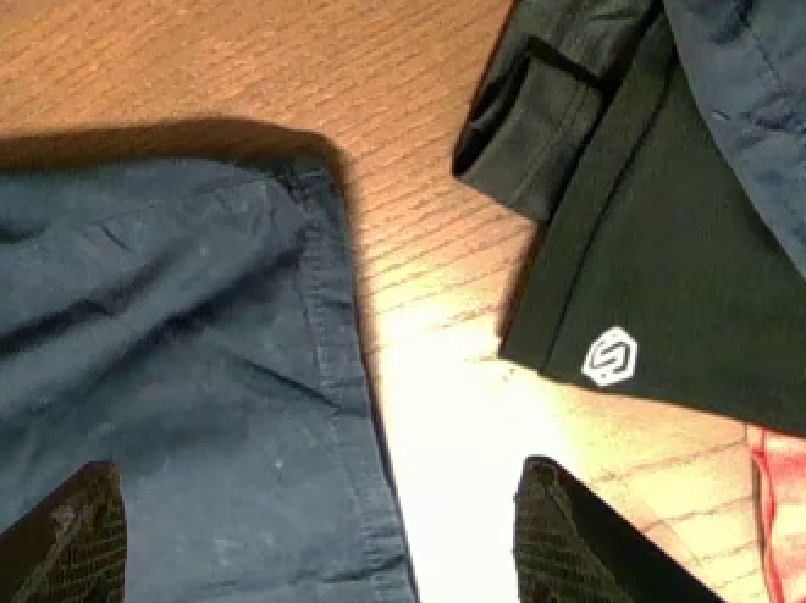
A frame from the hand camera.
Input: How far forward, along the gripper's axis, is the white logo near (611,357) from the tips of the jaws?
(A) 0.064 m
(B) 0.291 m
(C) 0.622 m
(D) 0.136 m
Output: (D)
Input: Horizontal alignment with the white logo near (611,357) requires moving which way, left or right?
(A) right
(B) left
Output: (A)
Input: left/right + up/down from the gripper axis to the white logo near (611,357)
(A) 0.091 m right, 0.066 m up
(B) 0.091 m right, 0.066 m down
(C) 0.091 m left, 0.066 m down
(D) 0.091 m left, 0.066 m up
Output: (B)
